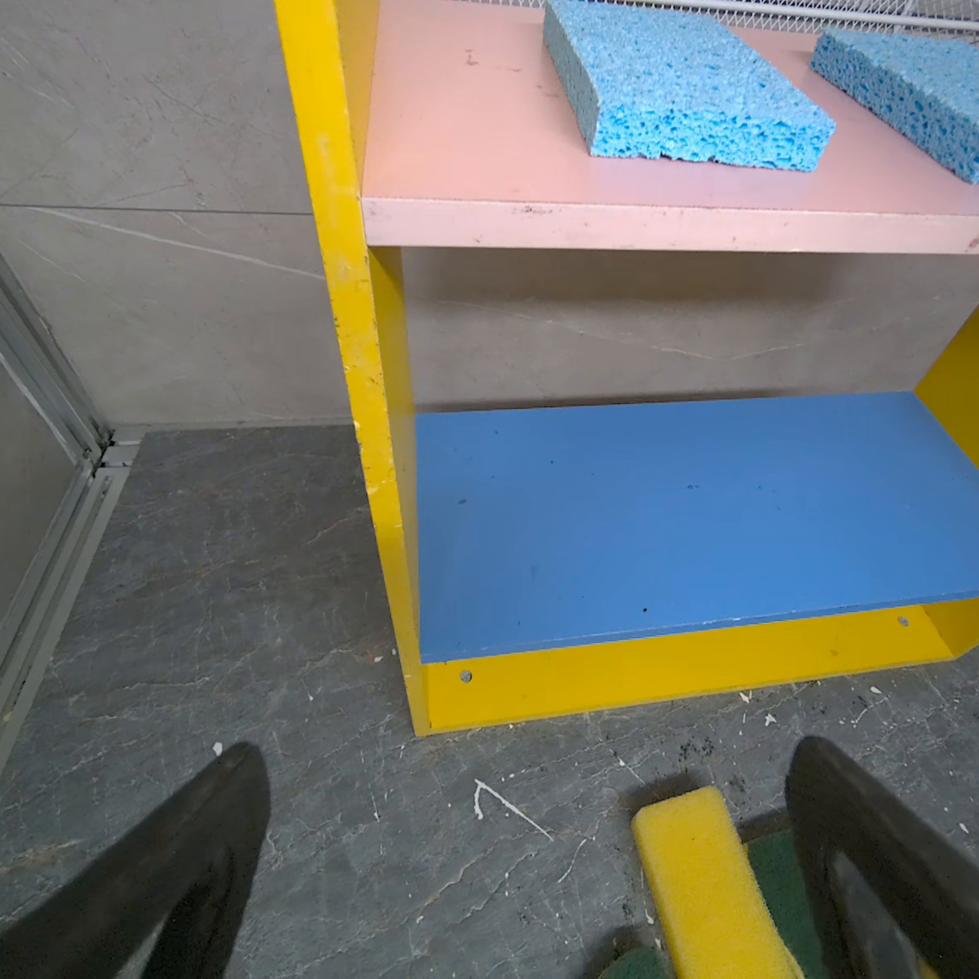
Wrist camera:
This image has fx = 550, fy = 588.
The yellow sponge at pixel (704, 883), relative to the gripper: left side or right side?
right
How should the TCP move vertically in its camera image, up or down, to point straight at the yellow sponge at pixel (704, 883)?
down
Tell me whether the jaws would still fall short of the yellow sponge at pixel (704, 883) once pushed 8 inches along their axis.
Nope
